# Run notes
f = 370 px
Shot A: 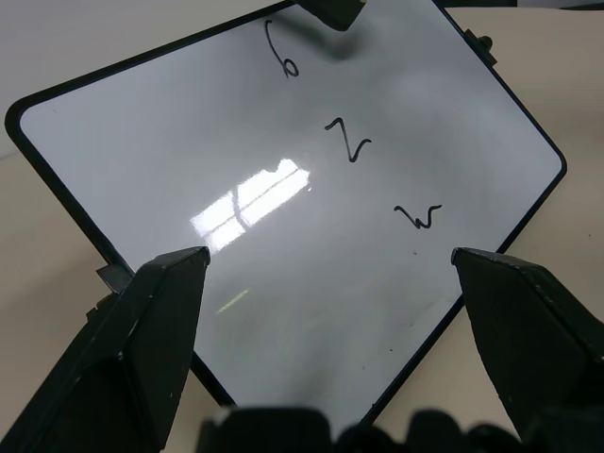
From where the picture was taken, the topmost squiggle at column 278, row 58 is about 7.8 inches away.
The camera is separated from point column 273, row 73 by 7.7 inches.
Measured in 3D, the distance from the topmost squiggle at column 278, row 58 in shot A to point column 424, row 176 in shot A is 4.1 inches.
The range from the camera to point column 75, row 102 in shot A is 5.8 inches.
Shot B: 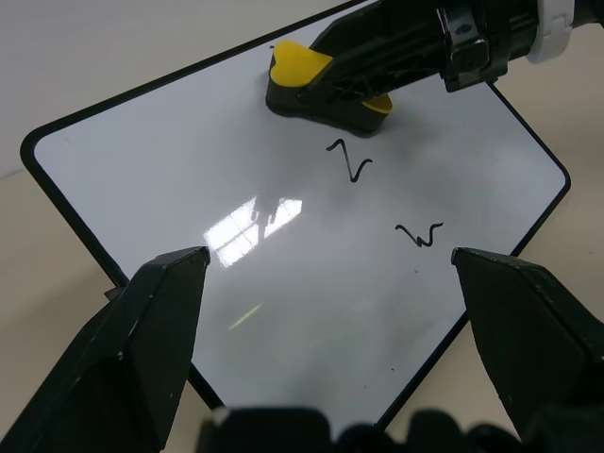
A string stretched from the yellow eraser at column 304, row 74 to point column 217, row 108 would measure 1.8 inches.
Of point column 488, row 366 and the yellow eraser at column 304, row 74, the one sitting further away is the yellow eraser at column 304, row 74.
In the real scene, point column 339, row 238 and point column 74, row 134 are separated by 4.9 inches, point to point.
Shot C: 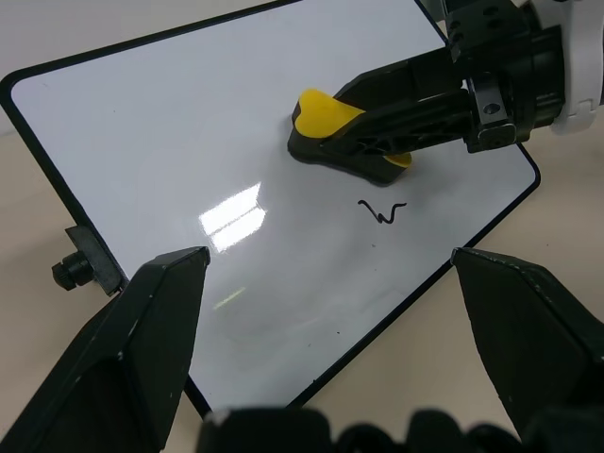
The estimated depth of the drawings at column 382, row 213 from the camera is 8.0 inches.
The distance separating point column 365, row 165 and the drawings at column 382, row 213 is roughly 1.1 inches.
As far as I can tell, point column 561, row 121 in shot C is 6.2 inches from the camera.
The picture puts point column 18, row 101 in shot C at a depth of 5.7 inches.
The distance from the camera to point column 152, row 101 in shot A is 6.4 inches.
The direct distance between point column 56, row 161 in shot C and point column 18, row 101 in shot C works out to 1.1 inches.
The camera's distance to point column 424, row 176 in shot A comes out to 8.6 inches.
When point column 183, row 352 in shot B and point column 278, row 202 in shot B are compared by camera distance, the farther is point column 278, row 202 in shot B.
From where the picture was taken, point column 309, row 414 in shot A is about 2.3 inches away.
